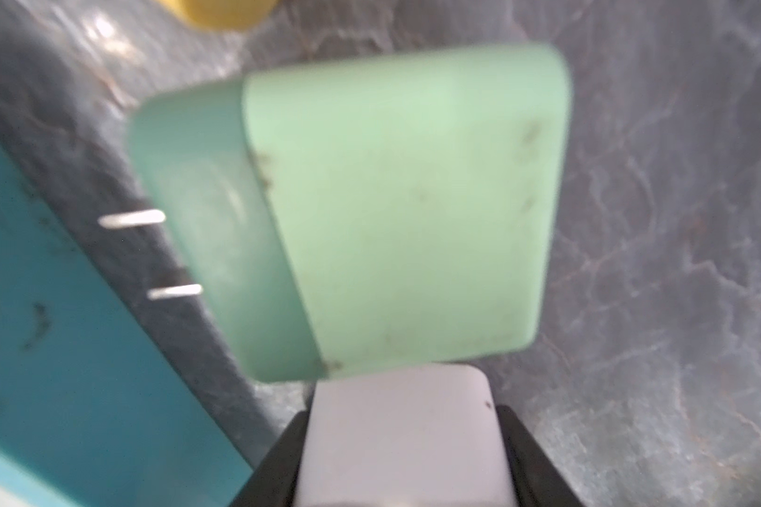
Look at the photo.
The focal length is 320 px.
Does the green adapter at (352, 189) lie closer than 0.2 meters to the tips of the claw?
yes
